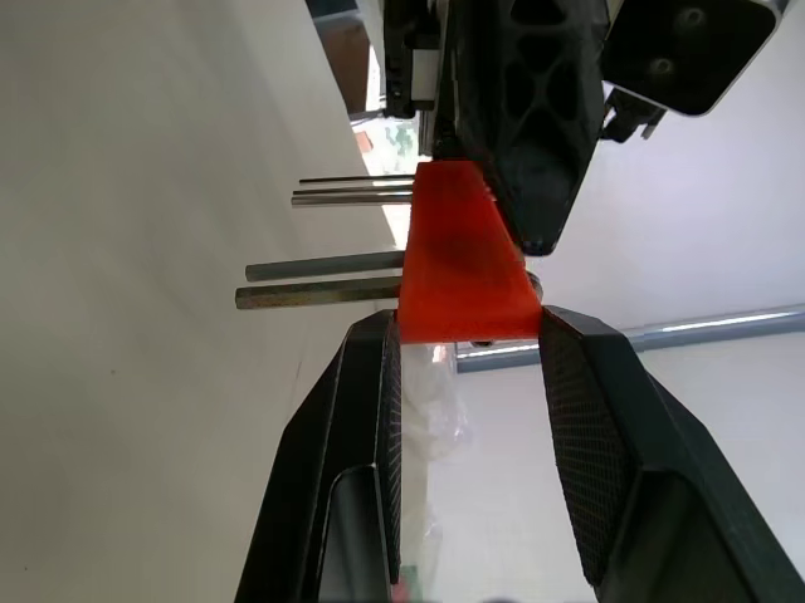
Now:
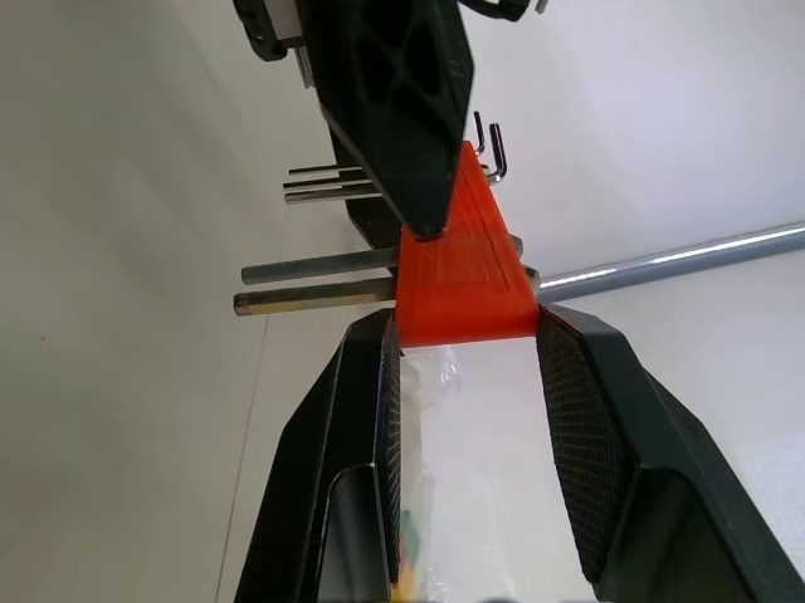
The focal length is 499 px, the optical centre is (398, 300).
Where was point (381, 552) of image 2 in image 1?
on the gripper
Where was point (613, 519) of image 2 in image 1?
on the gripper
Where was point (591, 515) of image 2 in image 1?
on the gripper
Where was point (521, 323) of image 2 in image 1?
on the gripper
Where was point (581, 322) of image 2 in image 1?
on the gripper
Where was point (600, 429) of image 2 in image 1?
on the gripper
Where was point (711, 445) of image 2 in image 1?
on the gripper
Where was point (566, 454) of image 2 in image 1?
on the gripper
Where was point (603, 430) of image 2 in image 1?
on the gripper
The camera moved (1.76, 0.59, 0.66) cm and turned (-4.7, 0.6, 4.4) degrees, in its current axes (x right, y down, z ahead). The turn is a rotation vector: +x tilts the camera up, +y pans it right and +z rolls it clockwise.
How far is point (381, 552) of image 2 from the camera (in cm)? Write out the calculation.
Same point in image 1: it moves with the camera, so can't triangulate
Estimated depth ≈ 6.6 cm
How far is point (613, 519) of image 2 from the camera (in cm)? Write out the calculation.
Same point in image 1: it moves with the camera, so can't triangulate
Estimated depth ≈ 6.2 cm
